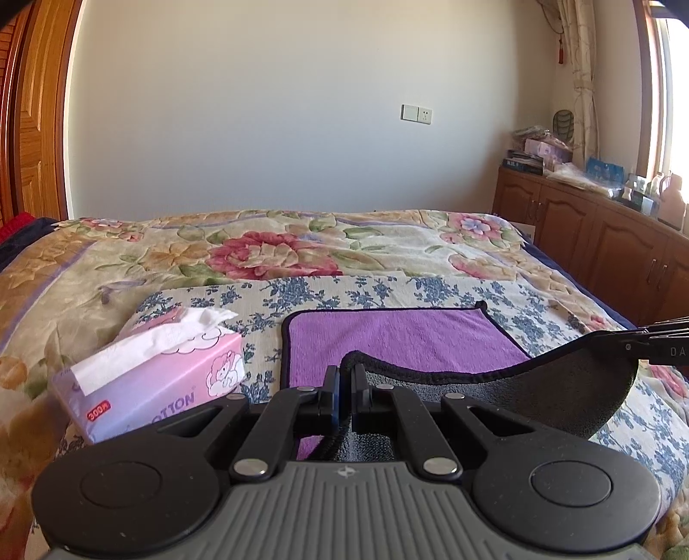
[request] Is the wooden cabinet at [594, 233] less than 200 centimetres out from the lens?
[reply] Yes
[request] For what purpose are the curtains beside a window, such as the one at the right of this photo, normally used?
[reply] Curtains are normally used to block light and provide privacy.
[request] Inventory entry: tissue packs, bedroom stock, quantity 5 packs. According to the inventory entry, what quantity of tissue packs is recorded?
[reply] The inventory entry records 5 packs.
[request] is the grey underside at [551, 388] more distant from the lens than point [392, 260]
[reply] No
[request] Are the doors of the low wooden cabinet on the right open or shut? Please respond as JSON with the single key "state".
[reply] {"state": "shut"}
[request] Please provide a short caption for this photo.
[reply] Gripper lifting a cloth in a bedroom
[request] How far does the camera sit from the pink tissue box at [159, 375]?
[reply] 19 centimetres
